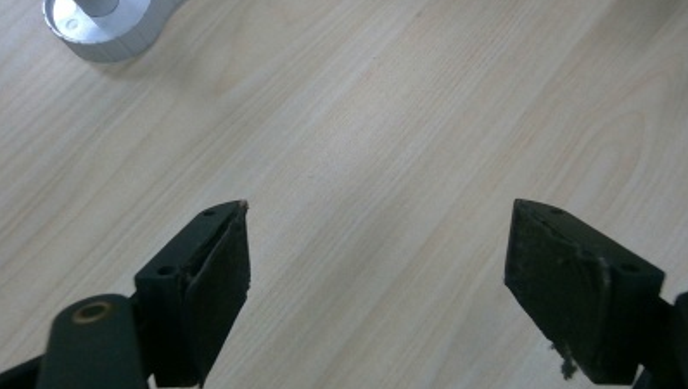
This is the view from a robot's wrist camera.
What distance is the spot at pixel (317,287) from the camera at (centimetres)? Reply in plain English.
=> Seen from the camera, the spot at pixel (317,287) lies at a depth of 17.7 cm.
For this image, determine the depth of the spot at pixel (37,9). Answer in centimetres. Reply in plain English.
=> The depth of the spot at pixel (37,9) is 21.6 cm.
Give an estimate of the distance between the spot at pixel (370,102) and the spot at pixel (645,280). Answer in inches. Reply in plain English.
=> The distance from the spot at pixel (370,102) to the spot at pixel (645,280) is 6.1 in.
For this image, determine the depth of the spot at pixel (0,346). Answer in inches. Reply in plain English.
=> From the viewpoint of this photo, the spot at pixel (0,346) is 6.8 in away.
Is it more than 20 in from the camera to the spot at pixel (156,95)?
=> No
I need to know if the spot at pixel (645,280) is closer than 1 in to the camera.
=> No
